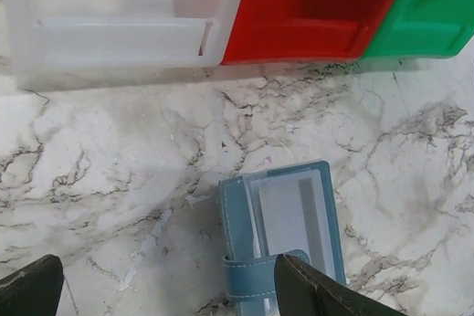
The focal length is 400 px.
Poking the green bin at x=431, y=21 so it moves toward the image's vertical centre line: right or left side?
right
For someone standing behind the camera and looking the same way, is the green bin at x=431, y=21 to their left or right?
right
